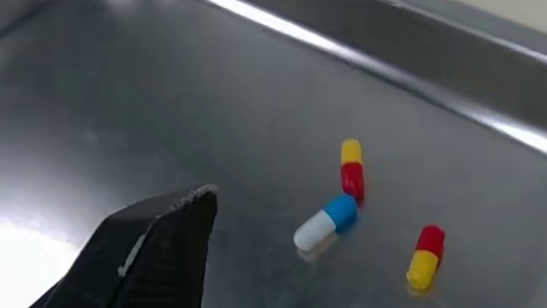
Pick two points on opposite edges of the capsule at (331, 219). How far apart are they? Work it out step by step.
Physical size: about 2.2 cm
Endpoints: (296, 246), (355, 202)
Size in pixels = sqrt((355 - 296)^2 + (246 - 202)^2) = 74 px
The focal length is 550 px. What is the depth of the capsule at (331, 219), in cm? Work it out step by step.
Depth = focal length * physical size / size in pixels = 550 * 2.2 / 74 = 16.4 cm
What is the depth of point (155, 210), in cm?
7.7
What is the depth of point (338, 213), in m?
0.17
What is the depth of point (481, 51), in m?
0.19
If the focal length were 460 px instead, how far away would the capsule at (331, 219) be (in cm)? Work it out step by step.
Depth = focal length * physical size / size in pixels = 460 * 2.2 / 74 = 13.7 cm
